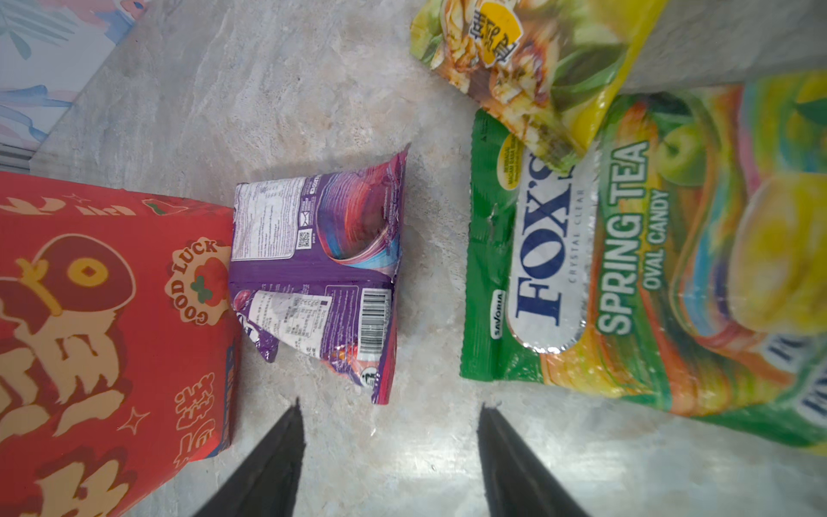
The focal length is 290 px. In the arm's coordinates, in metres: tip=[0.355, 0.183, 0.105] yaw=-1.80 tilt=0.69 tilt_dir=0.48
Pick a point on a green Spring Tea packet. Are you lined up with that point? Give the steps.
Green Spring Tea packet: pixel (558, 268)
Where the gripper would land if lowered vertically: (458, 353)
Offset right in the picture ≈ 0.051 m
Offset up in the picture ≈ 0.048 m
Picture right, in the arm's axes = (cos(yaw), sin(yaw)) = (cos(-1.80), sin(-1.80)) = (-0.227, -0.974)
Picture up, in the arm's axes = (-sin(yaw), cos(yaw)) = (0.974, -0.227)
Move = offset right × picture right + offset up × picture up = 0.051 × (-0.227, -0.974) + 0.048 × (0.974, -0.227) = (0.035, -0.061) m
Target = tip + move = (0.355, 0.183) + (0.035, -0.061) = (0.390, 0.122) m
Distance to move = √(0.035² + (-0.061)²) = 0.070 m
Lined up (within 0.02 m)? 0.070 ≥ 0.02, so no
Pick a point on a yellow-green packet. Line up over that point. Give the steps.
Yellow-green packet: pixel (528, 59)
Where the gripper would land if lowered vertically: (458, 353)
Offset right in the picture ≈ 0.042 m
Offset up in the picture ≈ 0.127 m
Picture right, in the arm's axes = (cos(yaw), sin(yaw)) = (cos(-1.80), sin(-1.80)) = (-0.227, -0.974)
Picture up, in the arm's axes = (-sin(yaw), cos(yaw)) = (0.974, -0.227)
Move = offset right × picture right + offset up × picture up = 0.042 × (-0.227, -0.974) + 0.127 × (0.974, -0.227) = (0.114, -0.070) m
Target = tip + move = (0.355, 0.183) + (0.114, -0.070) = (0.469, 0.113) m
Distance to move = √(0.114² + (-0.070)²) = 0.134 m
Lined up before the move (within 0.02 m)? 0.134 ≥ 0.02, so no
